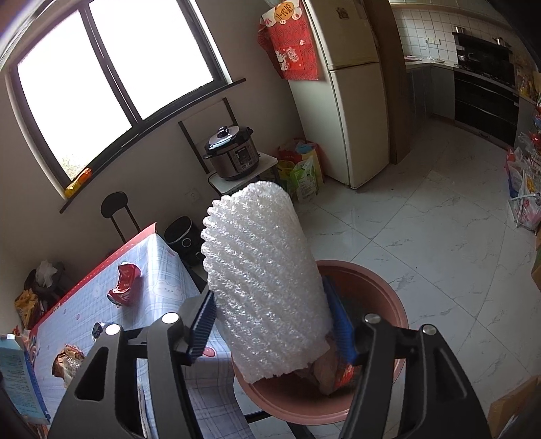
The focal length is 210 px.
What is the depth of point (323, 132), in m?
1.28
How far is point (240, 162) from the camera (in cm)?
109.0
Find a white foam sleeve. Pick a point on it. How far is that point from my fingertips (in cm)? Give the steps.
Where the fingertips would meet: pixel (271, 282), depth ≈ 12.9 cm
White foam sleeve: pixel (264, 280), depth ≈ 9.9 cm
Ahead = object depth - fingertip depth = 9.9 - 12.9 = -3.0 cm
Right of the fingertips ≈ -0.4 cm
Down from the fingertips ≈ -0.9 cm
Straight-line distance = √(ahead² + right² + down²) = √((-3.0)² + (-0.4)² + (-0.9)²) = 3.2 cm
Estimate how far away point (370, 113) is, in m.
1.09
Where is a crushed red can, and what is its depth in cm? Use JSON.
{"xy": [123, 284], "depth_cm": 37.1}
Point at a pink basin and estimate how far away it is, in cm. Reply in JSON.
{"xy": [382, 297], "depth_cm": 26.6}
